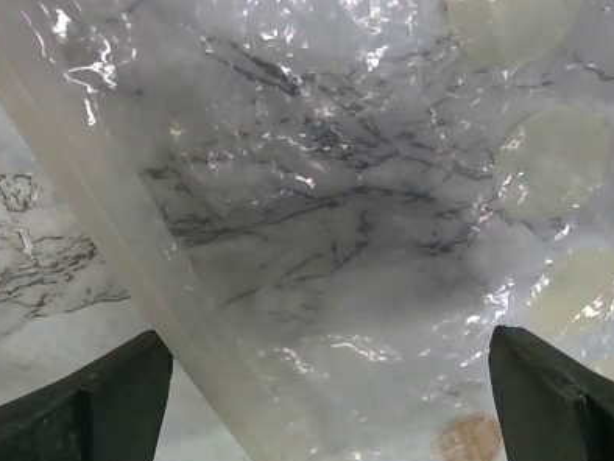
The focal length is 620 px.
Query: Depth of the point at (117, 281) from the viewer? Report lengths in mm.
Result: 146
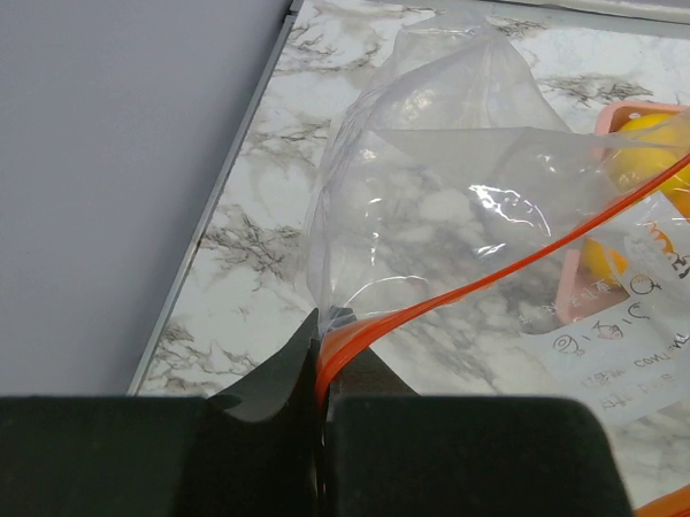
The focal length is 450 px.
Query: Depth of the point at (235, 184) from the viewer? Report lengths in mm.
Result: 550
